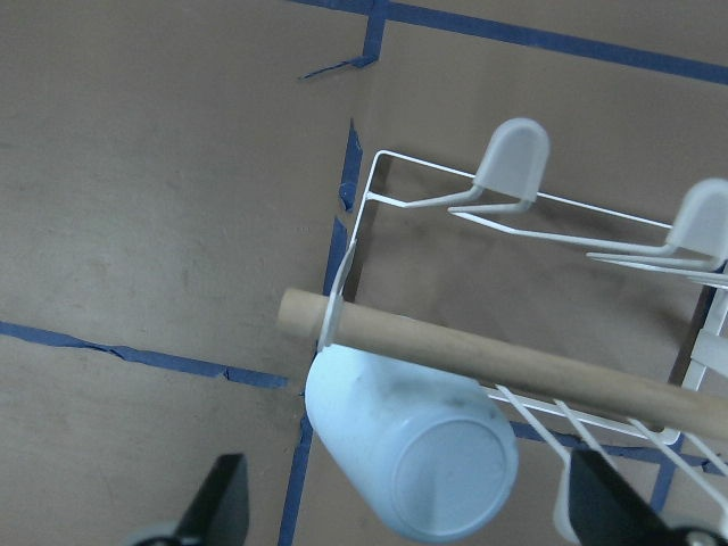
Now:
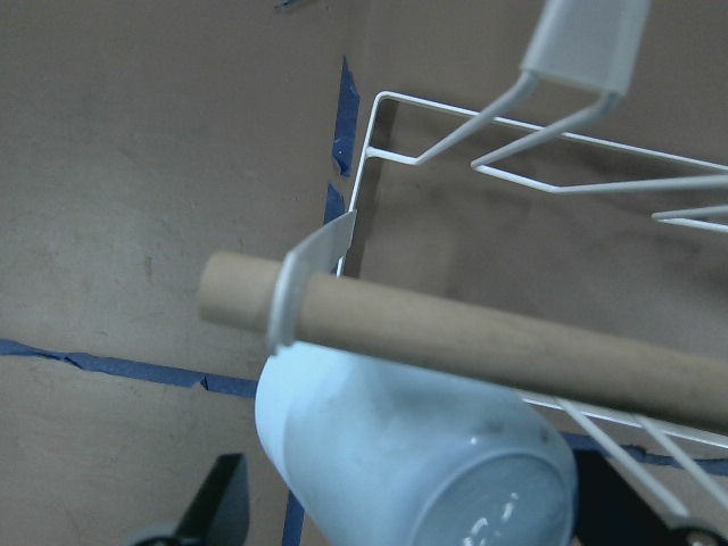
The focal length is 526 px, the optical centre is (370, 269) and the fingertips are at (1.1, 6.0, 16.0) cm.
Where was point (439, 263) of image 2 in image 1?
[421, 283]
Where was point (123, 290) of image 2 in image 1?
[163, 296]
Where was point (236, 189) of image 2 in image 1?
[260, 218]
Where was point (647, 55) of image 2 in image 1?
[587, 129]
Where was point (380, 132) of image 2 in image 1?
[377, 179]
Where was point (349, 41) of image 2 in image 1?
[356, 107]
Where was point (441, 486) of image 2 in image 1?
[418, 433]
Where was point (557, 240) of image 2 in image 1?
[514, 269]
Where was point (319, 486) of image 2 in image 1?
[343, 432]
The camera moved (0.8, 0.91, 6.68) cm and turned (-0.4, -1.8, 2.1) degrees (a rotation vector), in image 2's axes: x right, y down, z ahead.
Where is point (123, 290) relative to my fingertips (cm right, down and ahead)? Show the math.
Match in image 1: (163, 296)
Lens distortion: small
Corrected for the turn = (163, 296) rotated by (0.4, 1.8, -2.1) degrees = (183, 299)
Disparity in x = 183 - 123 = 60 px
Pixels from centre = 183 - 370 = -187 px
Depth = (focal length × move right - pixels from centre × move ahead) / disparity = (526 × 0.8 - (-187) × 6.68) / 60 = (420.8 - (-1249.16)) / 60 = 1669.96 / 60 = 27.8 cm
Right of the camera = (x - centre x) × depth / focal length = (123 - 370) × 27.8 / 526 = -13.1 cm
Down from the camera = (y - centre y) × depth / focal length = (290 - 269) × 27.8 / 526 = 1.1 cm
Offset = (right, down, depth) - fingertips = (-13.1, 1.1, 27.8) - (1.1, 6.0, 16.0) = (-14.2, -4.9, 11.8) cm
Between the fingers? no
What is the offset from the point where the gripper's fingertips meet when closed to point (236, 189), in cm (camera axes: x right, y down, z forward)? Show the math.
Match in image 1: (260, 218)
Lens distortion: small
Corrected for the turn = (260, 218) rotated by (0.4, 1.8, -2.1) degrees = (275, 218)
Disparity in x = 275 - 236 = 39 px
Pixels from centre = 275 - 370 = -95 px
Depth = (focal length × move right - pixels from centre × move ahead) / disparity = (526 × 0.8 - (-95) × 6.68) / 39 = (420.8 - (-634.6)) / 39 = 1055.4 / 39 = 27.1 cm
Right of the camera = (x - centre x) × depth / focal length = (236 - 370) × 27.1 / 526 = -6.9 cm
Down from the camera = (y - centre y) × depth / focal length = (189 - 269) × 27.1 / 526 = -4.1 cm
Offset = (right, down, depth) - fingertips = (-6.9, -4.1, 27.1) - (1.1, 6.0, 16.0) = (-8.0, -10.1, 11.1) cm
Between the fingers? no
